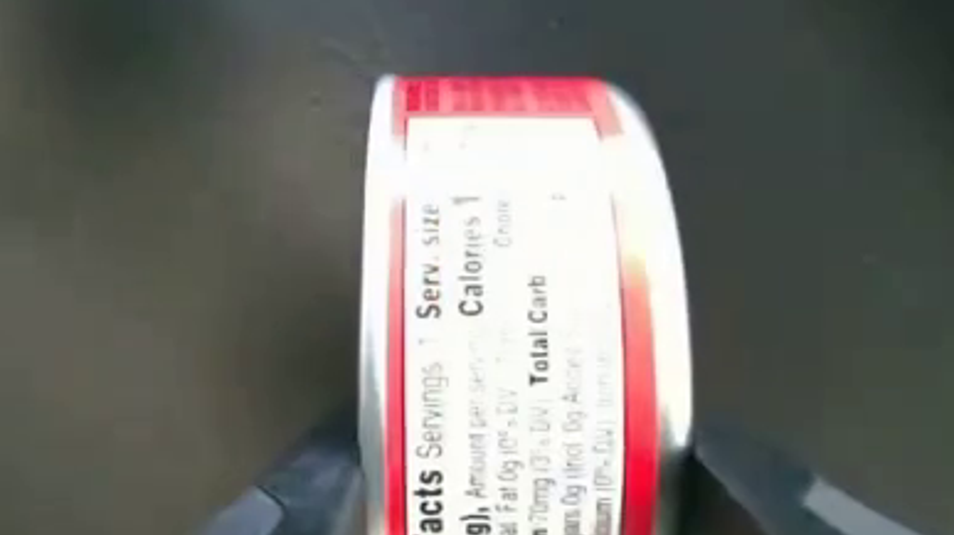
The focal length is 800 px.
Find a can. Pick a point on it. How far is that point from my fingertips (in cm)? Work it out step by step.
Where the fingertips would meet: at (519, 413), depth ≈ 10.9 cm
Can: at (523, 336), depth ≈ 8.3 cm
Forward = object depth − fingertip depth = 8.3 − 10.9 = -2.6 cm
Right of the fingertips ≈ -0.2 cm
Down from the fingertips ≈ -1.2 cm
Straight-line distance = √(forward² + right² + down²) = √((-2.6)² + (-0.2)² + (-1.2)²) = 2.9 cm
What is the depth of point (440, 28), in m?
0.175
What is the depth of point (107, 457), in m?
0.178
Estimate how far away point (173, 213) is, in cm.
17.7
